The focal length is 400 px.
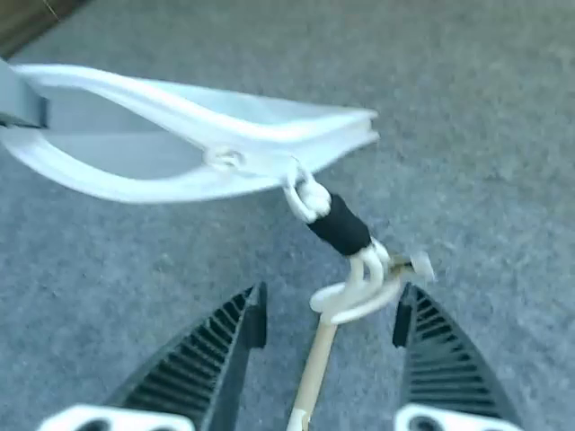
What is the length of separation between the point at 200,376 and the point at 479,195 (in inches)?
9.23

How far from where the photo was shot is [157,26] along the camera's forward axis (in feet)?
1.61

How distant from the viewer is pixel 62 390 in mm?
262

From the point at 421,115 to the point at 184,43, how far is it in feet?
0.94

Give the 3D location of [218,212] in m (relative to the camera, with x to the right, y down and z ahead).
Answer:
(-0.061, -0.003, 0.311)

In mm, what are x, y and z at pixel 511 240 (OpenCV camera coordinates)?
(130, 15, 248)

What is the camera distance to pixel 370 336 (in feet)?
0.77

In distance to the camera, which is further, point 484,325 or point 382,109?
point 382,109

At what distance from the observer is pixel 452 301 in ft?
0.78

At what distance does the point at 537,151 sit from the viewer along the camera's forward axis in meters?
0.28

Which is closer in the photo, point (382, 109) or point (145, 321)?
point (145, 321)

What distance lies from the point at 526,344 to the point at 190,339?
0.630 feet

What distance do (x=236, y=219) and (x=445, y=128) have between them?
17.1 centimetres

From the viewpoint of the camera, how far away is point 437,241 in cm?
25.8

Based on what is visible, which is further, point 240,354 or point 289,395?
point 289,395

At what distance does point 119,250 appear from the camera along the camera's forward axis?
1.027 ft

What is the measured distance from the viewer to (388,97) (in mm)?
337
